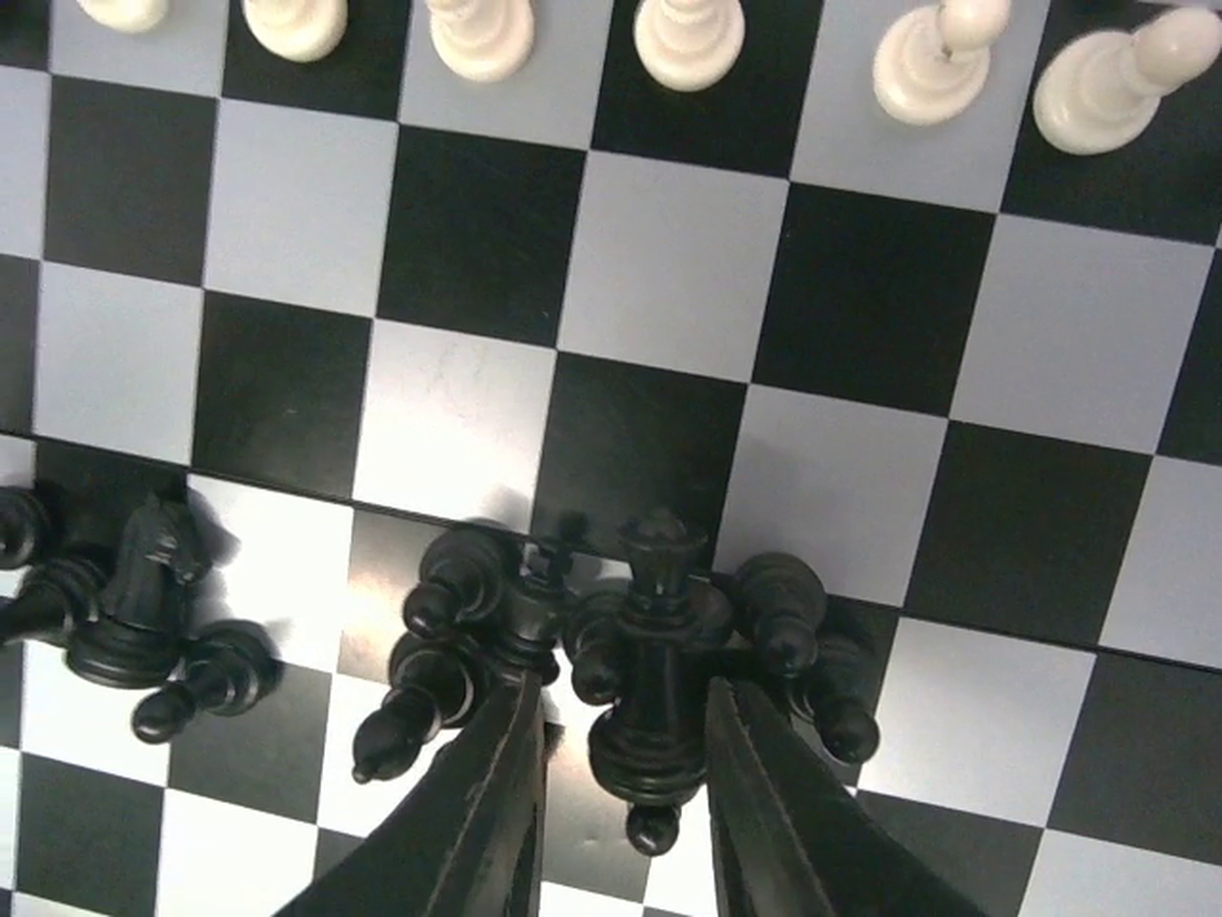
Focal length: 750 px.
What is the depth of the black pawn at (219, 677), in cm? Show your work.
Real span ≈ 2.4 cm
Opposite edges: (152, 744), (259, 638)
Span in the image = √((259 - 152)² + (744 - 638)²) = 151 px
Distance = focal length × real span / span in the image = 750 × 2.4 / 151 = 11.9 cm
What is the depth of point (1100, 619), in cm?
11.8
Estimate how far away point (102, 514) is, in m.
0.137
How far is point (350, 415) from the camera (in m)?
0.128
